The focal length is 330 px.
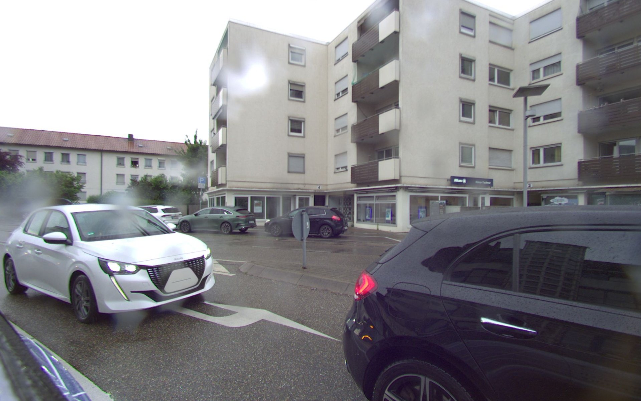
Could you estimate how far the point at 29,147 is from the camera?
45.7 meters

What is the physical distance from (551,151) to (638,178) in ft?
26.8

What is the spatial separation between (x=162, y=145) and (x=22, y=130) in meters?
18.6

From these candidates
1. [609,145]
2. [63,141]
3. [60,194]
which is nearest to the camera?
[609,145]

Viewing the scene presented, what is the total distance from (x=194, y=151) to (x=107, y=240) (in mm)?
35823

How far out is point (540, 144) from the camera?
71.1 feet

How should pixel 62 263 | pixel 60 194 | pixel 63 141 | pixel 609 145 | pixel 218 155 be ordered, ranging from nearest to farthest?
pixel 62 263, pixel 609 145, pixel 218 155, pixel 60 194, pixel 63 141

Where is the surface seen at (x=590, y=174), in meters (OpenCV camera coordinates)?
(15.55, -1.34, 18.86)

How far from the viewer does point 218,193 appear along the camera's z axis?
26454mm

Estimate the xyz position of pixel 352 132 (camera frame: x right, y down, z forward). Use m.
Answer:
(2.54, -4.46, 22.85)

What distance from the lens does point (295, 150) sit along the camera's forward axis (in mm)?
25837

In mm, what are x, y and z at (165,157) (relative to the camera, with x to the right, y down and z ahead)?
(-24343, -6551, 53973)

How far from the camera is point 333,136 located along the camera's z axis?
2609 cm

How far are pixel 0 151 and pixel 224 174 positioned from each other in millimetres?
41284

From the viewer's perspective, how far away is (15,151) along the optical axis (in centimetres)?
4497

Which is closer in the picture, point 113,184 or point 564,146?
point 564,146

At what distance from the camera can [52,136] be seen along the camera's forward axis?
4968 centimetres

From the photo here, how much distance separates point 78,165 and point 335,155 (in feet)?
139

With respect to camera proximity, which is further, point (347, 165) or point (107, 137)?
point (107, 137)

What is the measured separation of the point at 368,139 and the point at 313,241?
9640 millimetres

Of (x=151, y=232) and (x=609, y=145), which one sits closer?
(x=151, y=232)

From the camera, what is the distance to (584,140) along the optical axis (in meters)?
19.5

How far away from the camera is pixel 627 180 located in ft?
58.1
